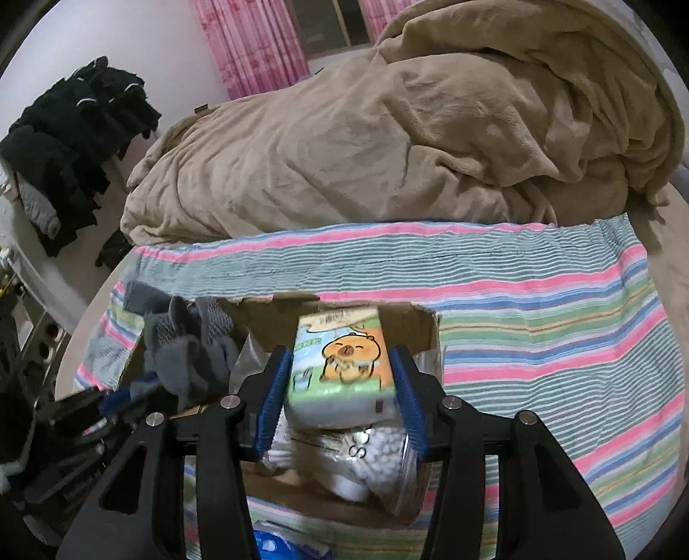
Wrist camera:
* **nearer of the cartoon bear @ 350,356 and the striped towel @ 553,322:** cartoon bear
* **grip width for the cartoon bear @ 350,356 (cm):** 2.2
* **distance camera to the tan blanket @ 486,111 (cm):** 20.7
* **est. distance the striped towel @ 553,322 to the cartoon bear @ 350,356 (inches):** 8.2
